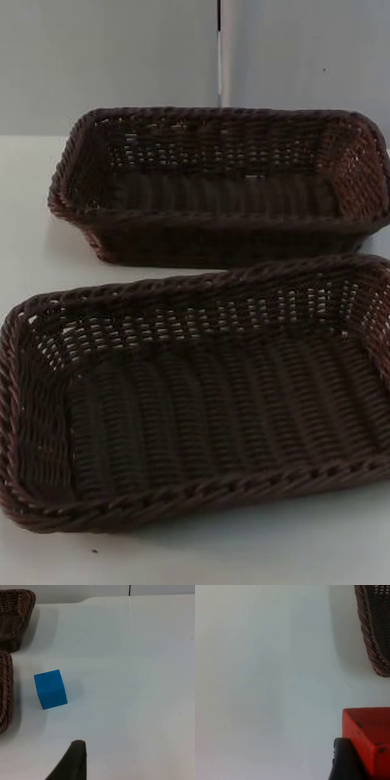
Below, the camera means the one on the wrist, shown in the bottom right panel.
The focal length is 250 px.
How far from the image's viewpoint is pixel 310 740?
1.129 feet

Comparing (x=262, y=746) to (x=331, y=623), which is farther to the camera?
(x=331, y=623)

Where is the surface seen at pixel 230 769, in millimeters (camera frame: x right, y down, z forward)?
(-79, 112, 324)

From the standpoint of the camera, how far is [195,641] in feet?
1.28

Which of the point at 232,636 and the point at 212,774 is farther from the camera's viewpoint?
the point at 232,636

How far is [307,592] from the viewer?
43.9cm

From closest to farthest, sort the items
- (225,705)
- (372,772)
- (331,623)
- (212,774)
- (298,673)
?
(372,772), (212,774), (225,705), (298,673), (331,623)

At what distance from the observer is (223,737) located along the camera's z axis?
1.111 ft

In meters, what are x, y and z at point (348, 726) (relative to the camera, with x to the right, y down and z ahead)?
(0.028, 0.022, 0.122)

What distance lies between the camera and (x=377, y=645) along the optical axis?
321 millimetres

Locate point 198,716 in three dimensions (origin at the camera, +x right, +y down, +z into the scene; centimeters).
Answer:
(-12.6, 4.7, 34.7)

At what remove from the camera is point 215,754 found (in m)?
0.33

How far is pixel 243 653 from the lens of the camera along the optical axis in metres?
0.39

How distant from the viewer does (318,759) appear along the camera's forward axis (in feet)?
1.10

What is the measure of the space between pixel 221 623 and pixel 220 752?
19.8 centimetres

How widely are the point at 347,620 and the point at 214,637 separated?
218mm

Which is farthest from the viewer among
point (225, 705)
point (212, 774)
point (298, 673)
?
point (298, 673)

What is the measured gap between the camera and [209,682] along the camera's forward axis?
0.37m

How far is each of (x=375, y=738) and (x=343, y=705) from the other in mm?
280

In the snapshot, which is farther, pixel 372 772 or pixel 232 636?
pixel 232 636

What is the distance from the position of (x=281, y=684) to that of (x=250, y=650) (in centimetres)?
7.4

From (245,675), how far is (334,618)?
0.18 m

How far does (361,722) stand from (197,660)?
32.1 cm
